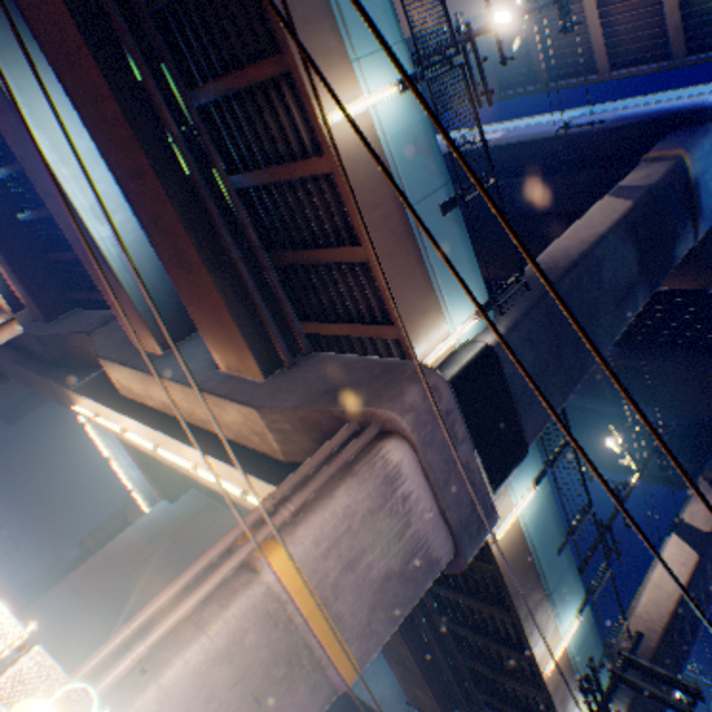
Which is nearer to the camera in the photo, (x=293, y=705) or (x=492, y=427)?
(x=293, y=705)

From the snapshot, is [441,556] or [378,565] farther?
[441,556]

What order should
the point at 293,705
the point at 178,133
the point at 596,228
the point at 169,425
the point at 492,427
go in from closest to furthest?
the point at 293,705 < the point at 178,133 < the point at 492,427 < the point at 596,228 < the point at 169,425

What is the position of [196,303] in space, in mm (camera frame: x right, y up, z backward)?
(-3542, 1259, -14496)

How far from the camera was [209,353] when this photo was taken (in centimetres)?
1693

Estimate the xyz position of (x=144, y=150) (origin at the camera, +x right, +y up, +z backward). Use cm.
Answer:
(-392, 393, -1191)

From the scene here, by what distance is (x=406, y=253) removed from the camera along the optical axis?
11729 millimetres

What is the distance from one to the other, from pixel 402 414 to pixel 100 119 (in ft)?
27.2

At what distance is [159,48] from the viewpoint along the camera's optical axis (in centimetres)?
1147

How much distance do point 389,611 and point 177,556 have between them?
18503 mm

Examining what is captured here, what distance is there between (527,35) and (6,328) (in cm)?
2137

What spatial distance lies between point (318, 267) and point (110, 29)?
5725mm

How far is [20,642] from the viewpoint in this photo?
239 inches

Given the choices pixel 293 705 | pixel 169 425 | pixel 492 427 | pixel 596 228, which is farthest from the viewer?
pixel 169 425

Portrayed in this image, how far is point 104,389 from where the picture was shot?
2202 cm

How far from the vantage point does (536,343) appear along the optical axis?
44.8 ft

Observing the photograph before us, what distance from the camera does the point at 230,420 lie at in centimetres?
1479

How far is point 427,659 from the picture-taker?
18.9 metres

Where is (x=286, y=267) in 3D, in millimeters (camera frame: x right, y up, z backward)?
(-1494, 2058, -14040)

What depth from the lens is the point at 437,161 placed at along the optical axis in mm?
11915

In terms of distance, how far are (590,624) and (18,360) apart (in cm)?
2589

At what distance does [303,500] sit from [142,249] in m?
10.1

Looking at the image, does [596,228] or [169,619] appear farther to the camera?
[596,228]
